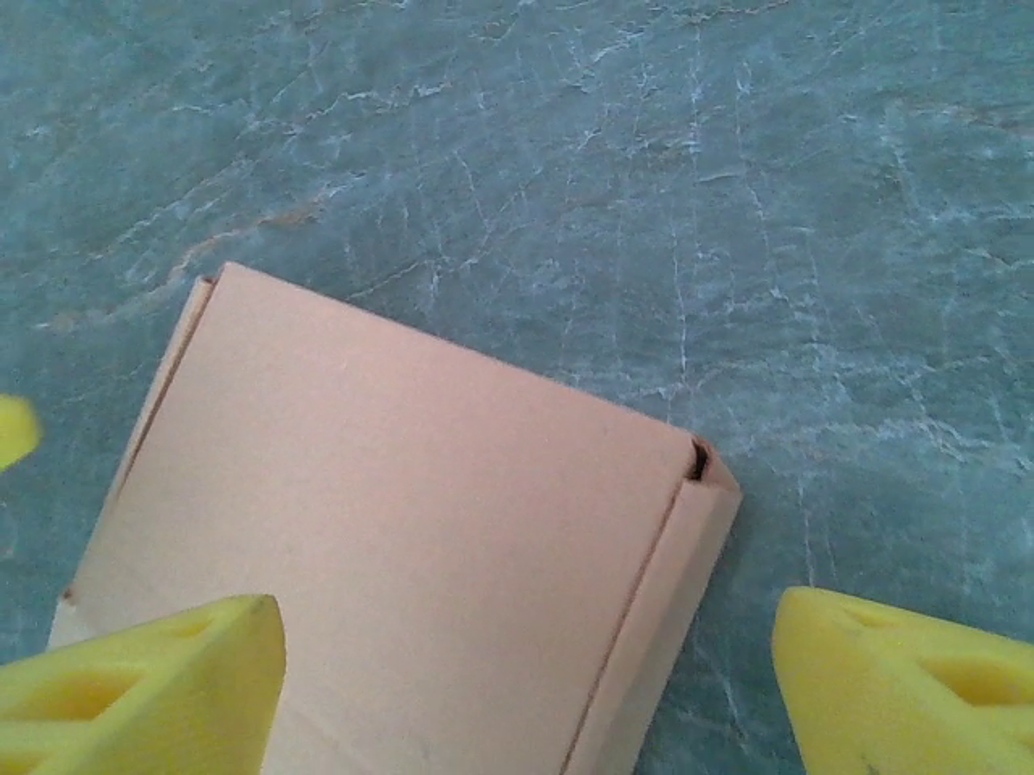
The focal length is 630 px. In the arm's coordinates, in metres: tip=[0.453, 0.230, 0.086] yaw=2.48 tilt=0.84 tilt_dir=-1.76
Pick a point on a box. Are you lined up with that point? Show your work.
Box: at (482, 541)
Spot straight below the gripper: (587, 608)
Offset right in the picture ≈ -0.023 m
Offset up in the picture ≈ 0.013 m
Picture right, in the arm's axes = (cos(yaw), sin(yaw)) = (cos(2.48), sin(2.48)) = (-0.789, 0.614)
Picture up, in the arm's axes = (-sin(yaw), cos(yaw)) = (-0.614, -0.789)
Move = offset right × picture right + offset up × picture up = -0.023 × (-0.789, 0.614) + 0.013 × (-0.614, -0.789) = (0.010, -0.024) m
Target = tip + move = (0.453, 0.230) + (0.010, -0.024) = (0.463, 0.206) m
Length of the move = √(0.010² + (-0.024)²) = 0.026 m
Lined up (within 0.02 m)? 0.026 ≥ 0.02, so no
